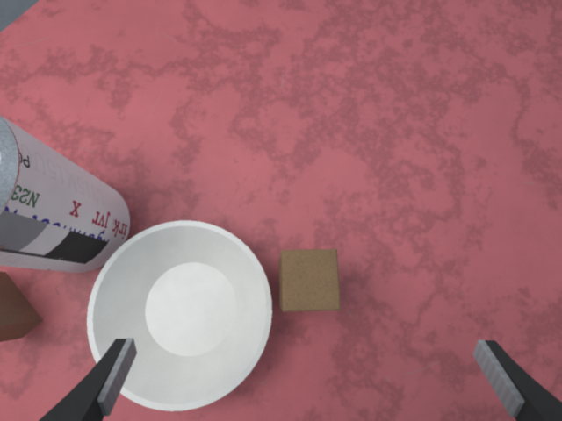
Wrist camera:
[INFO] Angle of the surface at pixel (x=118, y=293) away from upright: 36 degrees
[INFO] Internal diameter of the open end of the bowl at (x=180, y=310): 0.10 m
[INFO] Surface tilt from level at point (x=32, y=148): 89 degrees
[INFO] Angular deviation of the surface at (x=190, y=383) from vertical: 36 degrees
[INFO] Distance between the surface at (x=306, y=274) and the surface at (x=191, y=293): 0.10 m
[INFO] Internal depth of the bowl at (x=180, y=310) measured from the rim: 0.03 m
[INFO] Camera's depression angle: 77 degrees
